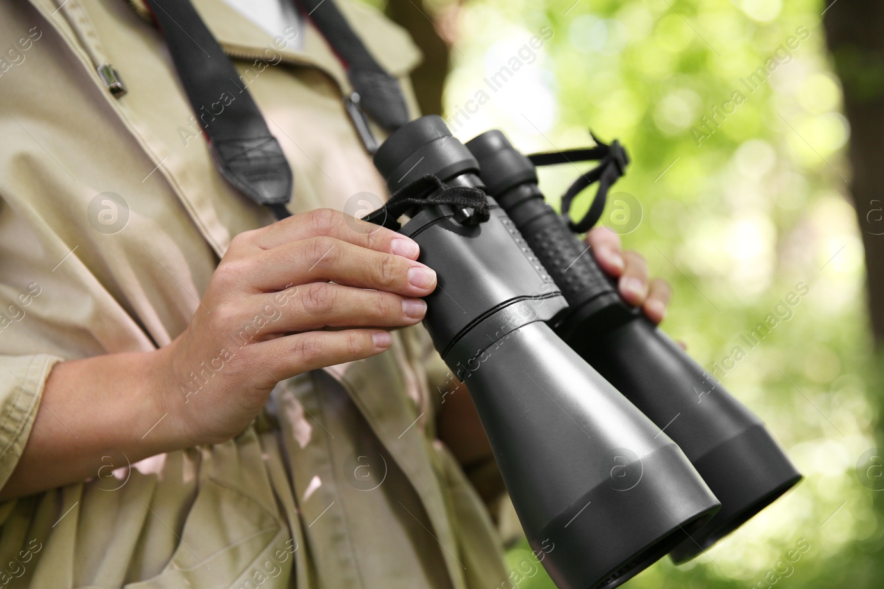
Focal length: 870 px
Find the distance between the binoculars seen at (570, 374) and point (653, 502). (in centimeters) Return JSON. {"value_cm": 6.0}
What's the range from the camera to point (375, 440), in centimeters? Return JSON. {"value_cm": 44.0}
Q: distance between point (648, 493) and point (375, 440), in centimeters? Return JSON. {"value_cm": 16.8}
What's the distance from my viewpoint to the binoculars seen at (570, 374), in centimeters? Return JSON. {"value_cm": 34.6}
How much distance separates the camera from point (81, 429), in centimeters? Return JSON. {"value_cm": 36.3}
